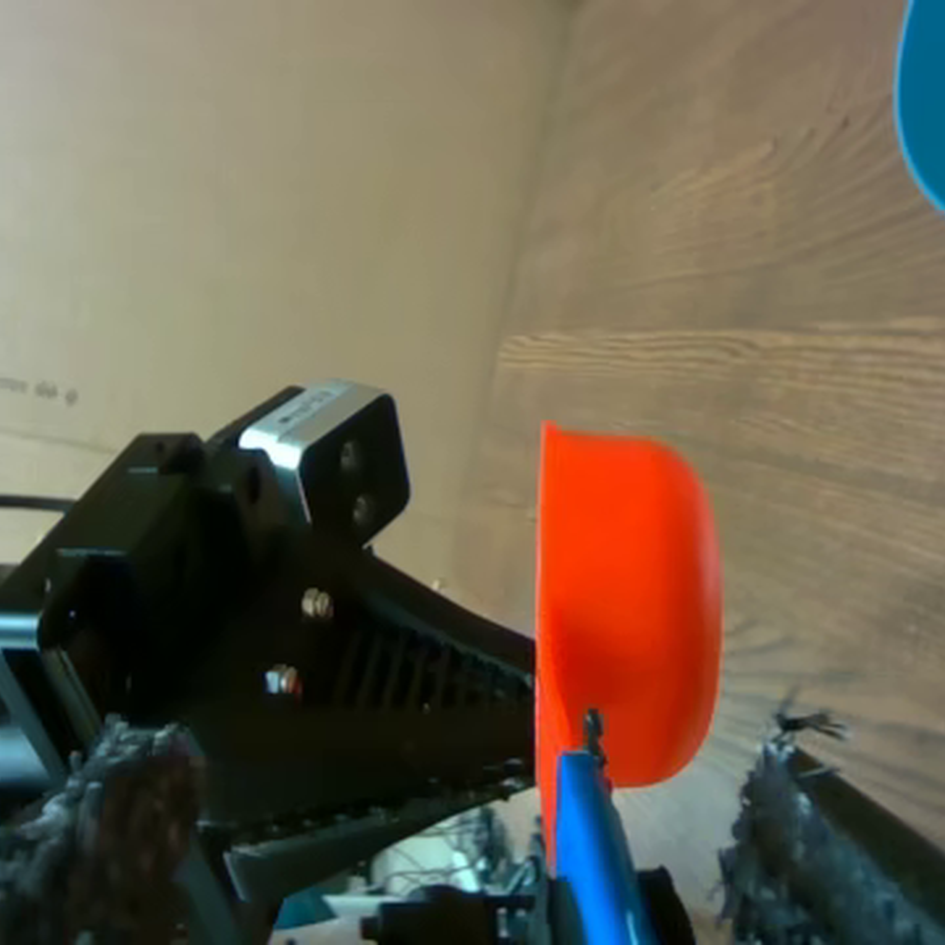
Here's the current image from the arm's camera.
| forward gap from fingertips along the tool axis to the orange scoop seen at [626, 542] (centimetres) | 4.1 |
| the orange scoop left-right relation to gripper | right |
